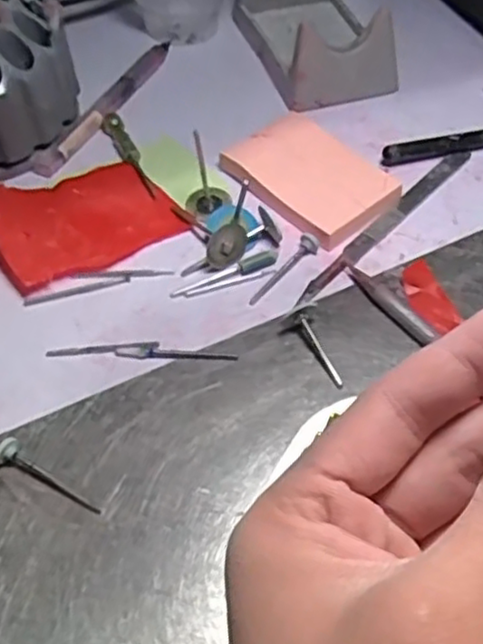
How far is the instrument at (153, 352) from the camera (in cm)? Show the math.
Opposite edges: (48, 351), (237, 356)
Real size across the line of sight ≈ 7.6 cm
Apparent size = √((237 − 48)² + (356 − 351)²) = 189 px
Focal length ≈ 700 px
Depth = focal length × real size / apparent size = 700 × 7.6 / 189 = 28.1 cm
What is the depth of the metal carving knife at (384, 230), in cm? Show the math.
Opposite edges: (295, 306), (463, 153)
Real size across the line of sight ≈ 10.8 cm
Apparent size = √((463 − 295)² + (306 − 153)²) = 227 px
Depth = focal length × real size / apparent size = 700 × 10.8 / 227 = 33.3 cm
